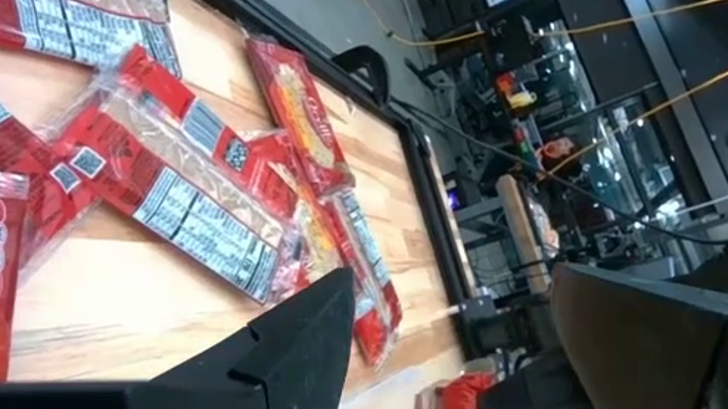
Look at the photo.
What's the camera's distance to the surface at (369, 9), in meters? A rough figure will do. About 4.57m.
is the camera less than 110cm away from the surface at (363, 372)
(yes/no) Yes.
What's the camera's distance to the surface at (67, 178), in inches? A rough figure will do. It's about 10in away.
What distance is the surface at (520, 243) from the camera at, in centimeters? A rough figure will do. 199cm from the camera.
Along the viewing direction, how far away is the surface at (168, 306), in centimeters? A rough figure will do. Roughly 30cm.
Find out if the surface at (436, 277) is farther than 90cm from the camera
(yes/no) No.
